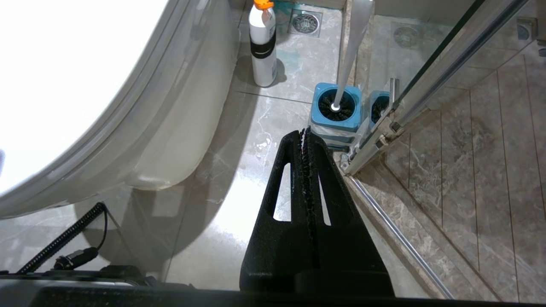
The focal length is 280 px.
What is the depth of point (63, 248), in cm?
64.5
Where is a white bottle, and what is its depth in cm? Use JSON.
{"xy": [262, 20], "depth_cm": 57.2}
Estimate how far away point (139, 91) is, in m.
0.337
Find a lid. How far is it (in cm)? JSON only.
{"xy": [74, 41], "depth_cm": 33.0}
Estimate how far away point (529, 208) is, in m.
0.626
